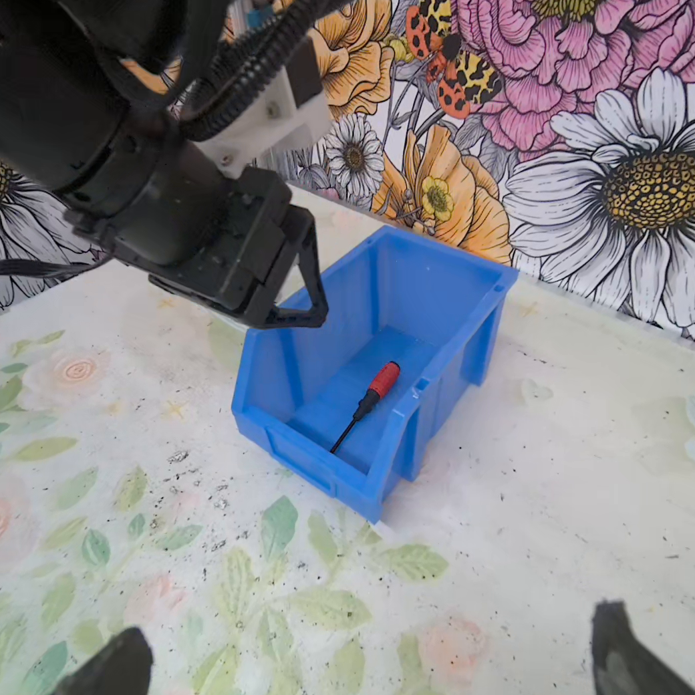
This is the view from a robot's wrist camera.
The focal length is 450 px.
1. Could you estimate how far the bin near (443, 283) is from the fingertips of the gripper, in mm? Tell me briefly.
My estimate: 405 millimetres.
